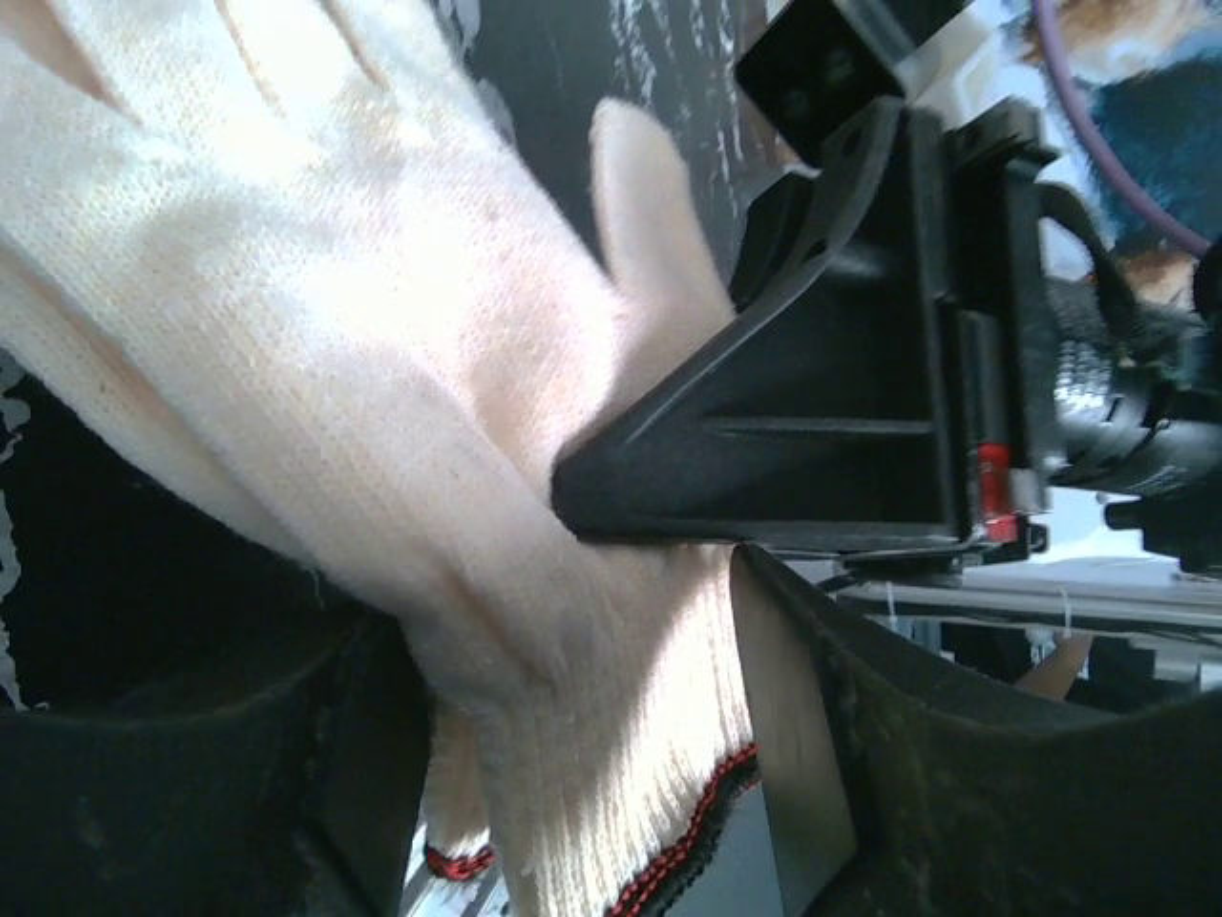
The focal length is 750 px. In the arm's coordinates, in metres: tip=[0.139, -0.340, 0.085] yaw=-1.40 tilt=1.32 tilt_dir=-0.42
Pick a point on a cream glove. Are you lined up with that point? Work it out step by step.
Cream glove: pixel (294, 243)
Where the gripper would land if lowered straight down: (592, 559)
Gap right in the picture ≈ -0.056 m
Gap up in the picture ≈ 0.049 m
Picture right, in the arm's axes = (cos(yaw), sin(yaw)) = (cos(-1.40), sin(-1.40)) = (0.170, -0.985)
Picture up, in the arm's axes = (-sin(yaw), cos(yaw)) = (0.985, 0.170)
Move = gap right × picture right + gap up × picture up = -0.056 × (0.170, -0.985) + 0.049 × (0.985, 0.170) = (0.039, 0.063) m
Goal = tip + move = (0.139, -0.340) + (0.039, 0.063) = (0.178, -0.277) m
Distance to move = √(0.039² + 0.063²) = 0.074 m
Lined up (within 0.02 m)? 0.074 ≥ 0.02, so no
